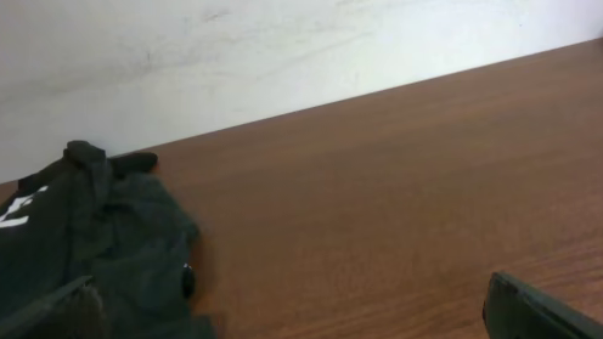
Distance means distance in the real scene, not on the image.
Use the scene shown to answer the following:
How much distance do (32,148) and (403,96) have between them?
0.578 metres

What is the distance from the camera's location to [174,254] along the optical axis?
0.349 m

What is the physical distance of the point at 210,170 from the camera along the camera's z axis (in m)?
0.509

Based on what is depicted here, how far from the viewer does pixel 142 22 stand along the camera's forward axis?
0.535 meters

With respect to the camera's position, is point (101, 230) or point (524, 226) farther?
point (101, 230)

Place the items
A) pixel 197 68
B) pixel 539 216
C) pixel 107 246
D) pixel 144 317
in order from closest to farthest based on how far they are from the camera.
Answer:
pixel 144 317, pixel 539 216, pixel 107 246, pixel 197 68

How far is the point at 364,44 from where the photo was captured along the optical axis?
0.585m

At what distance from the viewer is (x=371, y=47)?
0.590 m

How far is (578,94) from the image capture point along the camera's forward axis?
482mm

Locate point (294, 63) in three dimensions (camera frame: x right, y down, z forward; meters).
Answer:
(-0.010, -0.159, 0.588)

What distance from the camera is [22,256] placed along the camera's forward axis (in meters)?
0.386

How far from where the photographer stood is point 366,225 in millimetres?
364

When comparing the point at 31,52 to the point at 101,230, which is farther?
the point at 31,52

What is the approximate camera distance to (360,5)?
556mm

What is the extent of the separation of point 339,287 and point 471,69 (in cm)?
45.5

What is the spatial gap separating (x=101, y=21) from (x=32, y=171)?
28.2 centimetres

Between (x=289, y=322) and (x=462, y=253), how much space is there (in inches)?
5.68

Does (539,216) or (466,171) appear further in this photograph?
(466,171)

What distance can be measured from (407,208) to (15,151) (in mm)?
601

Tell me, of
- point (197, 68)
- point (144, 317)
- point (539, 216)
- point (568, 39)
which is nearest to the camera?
point (144, 317)

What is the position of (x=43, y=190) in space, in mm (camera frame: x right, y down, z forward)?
(-333, 27, 502)

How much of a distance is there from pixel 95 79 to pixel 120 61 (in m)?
0.049

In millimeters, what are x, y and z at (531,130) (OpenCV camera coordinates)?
(255, -43, 437)
